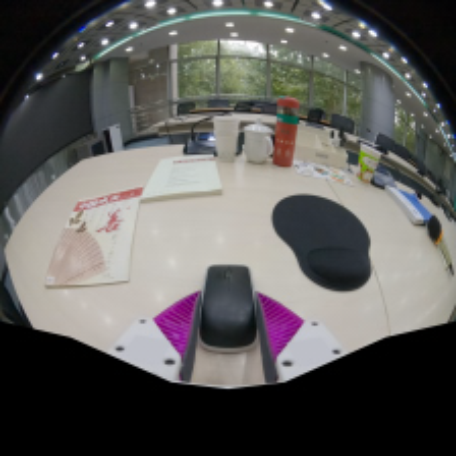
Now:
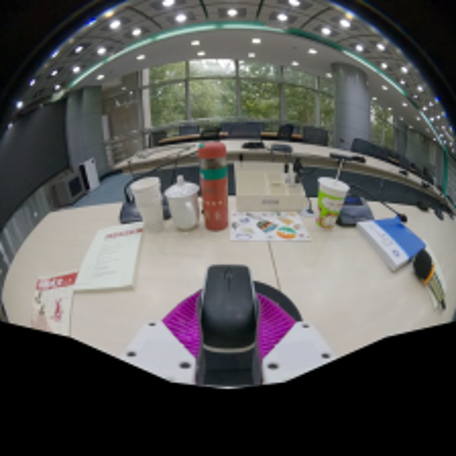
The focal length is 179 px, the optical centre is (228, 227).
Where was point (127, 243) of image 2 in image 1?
[202, 165]
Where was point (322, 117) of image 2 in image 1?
[348, 109]
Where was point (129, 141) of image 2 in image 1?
[154, 111]
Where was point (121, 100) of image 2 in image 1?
[146, 73]
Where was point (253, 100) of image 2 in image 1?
[280, 84]
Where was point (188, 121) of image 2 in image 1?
[217, 95]
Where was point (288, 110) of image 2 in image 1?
[314, 98]
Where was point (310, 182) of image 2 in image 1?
hidden
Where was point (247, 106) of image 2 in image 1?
[273, 89]
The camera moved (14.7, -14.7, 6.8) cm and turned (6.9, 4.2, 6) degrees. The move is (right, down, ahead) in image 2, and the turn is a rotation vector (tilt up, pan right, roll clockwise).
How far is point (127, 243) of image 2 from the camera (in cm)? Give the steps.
Same point in image 1: (202, 165)
Lens distortion: too large to triangulate
Estimated depth ≈ 41.9 cm
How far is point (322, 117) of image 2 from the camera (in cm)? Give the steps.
Same point in image 1: (348, 109)
Lens distortion: too large to triangulate
Estimated depth ≈ 400.0 cm
